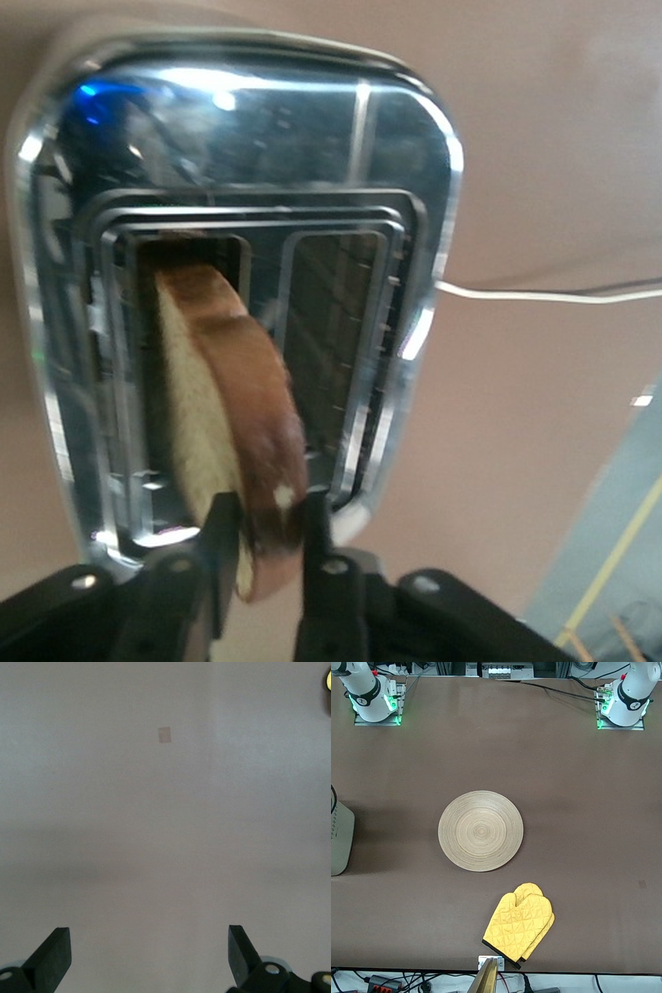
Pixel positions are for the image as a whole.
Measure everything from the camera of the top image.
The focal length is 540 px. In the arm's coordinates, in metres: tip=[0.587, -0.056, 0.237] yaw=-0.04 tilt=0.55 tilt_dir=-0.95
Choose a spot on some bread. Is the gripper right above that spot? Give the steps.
Bread: at (229, 399)
Spot straight below the gripper: (274, 527)
Gap right in the picture: about -0.008 m
Gap up in the picture: about 0.045 m
Picture right, in the arm's axes = (cos(yaw), sin(yaw)) = (cos(-0.04), sin(-0.04)) = (0.999, -0.040)
Picture up, in the arm's axes = (-sin(yaw), cos(yaw)) = (0.040, 0.999)
Move = gap right * picture right + gap up * picture up = -0.008 * (0.999, -0.040) + 0.045 * (0.040, 0.999) = (-0.006, 0.045) m
Goal = tip + move = (0.587, -0.056) + (-0.006, 0.045) = (0.581, -0.011) m
Length of the move = sqrt((-0.006)^2 + 0.045^2) = 0.045 m
Lined up (within 0.02 m)? 0.045 >= 0.02, so no
